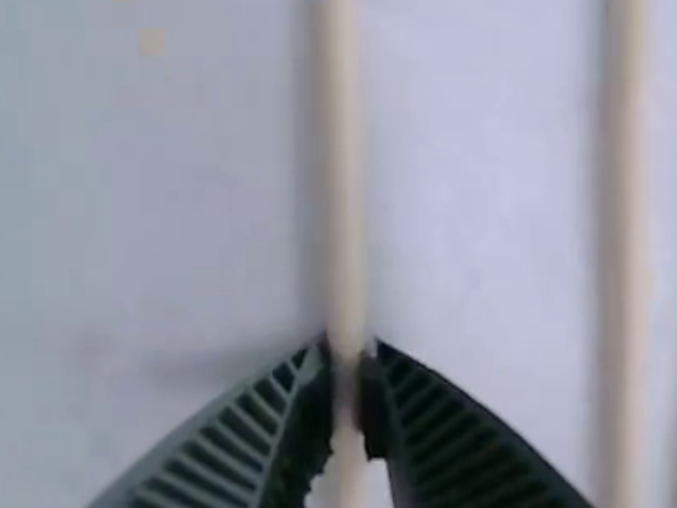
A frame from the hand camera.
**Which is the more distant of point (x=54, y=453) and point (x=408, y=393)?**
Point (x=54, y=453)

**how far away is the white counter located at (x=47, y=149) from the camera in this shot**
0.128 meters

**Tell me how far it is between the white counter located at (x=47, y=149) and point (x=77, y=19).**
0.022 meters

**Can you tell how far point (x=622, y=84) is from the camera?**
0.135 meters

